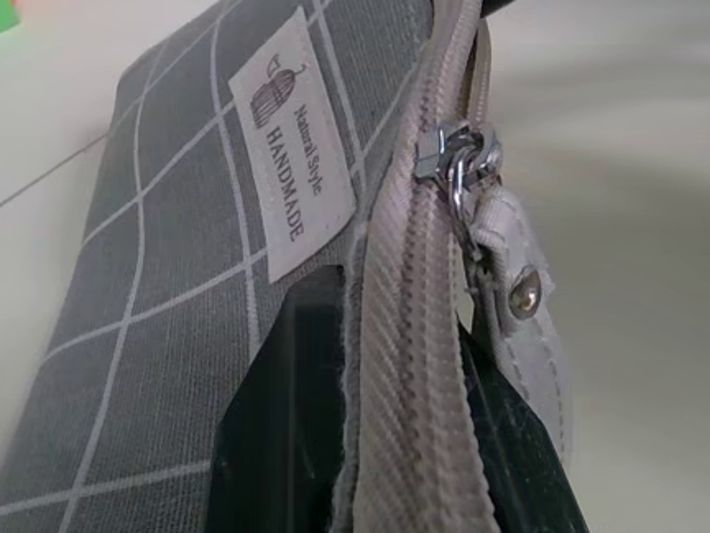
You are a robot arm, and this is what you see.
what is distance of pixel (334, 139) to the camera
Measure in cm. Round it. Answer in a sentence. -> From where the picture was taken, pixel (334, 139) is about 12 cm away.
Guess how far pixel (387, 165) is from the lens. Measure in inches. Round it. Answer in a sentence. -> From where the picture was taken, pixel (387, 165) is about 3 in away.
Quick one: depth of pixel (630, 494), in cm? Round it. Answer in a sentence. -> In camera coordinates, pixel (630, 494) has a depth of 12 cm.
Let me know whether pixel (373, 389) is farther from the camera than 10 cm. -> No
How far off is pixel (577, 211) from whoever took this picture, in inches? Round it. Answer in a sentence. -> Measured from the camera, pixel (577, 211) is 7 in away.
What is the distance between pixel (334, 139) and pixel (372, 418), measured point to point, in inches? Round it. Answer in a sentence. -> The vector from pixel (334, 139) to pixel (372, 418) has a length of 3 in.
